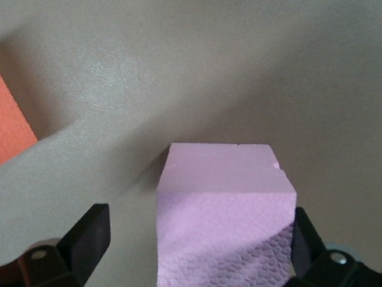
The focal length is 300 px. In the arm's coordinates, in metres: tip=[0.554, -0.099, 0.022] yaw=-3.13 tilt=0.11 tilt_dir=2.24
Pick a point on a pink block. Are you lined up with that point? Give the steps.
Pink block: pixel (227, 217)
Going straight down, the gripper lands at: (198, 222)
Gap right in the picture ≈ 0.012 m
Gap up in the picture ≈ 0.022 m
Picture right, in the arm's axes = (cos(yaw), sin(yaw)) = (cos(-3.13), sin(-3.13)) = (-1.000, -0.012)
Picture up, in the arm's axes = (-sin(yaw), cos(yaw)) = (0.012, -1.000)
Move = gap right × picture right + gap up × picture up = 0.012 × (-1.000, -0.012) + 0.022 × (0.012, -1.000) = (-0.012, -0.022) m
New position = tip + move = (0.554, -0.099) + (-0.012, -0.022) = (0.542, -0.121) m
Length of the move = √((-0.012)² + (-0.022)²) = 0.025 m
Lined up (within 0.02 m)? 0.025 ≥ 0.02, so no
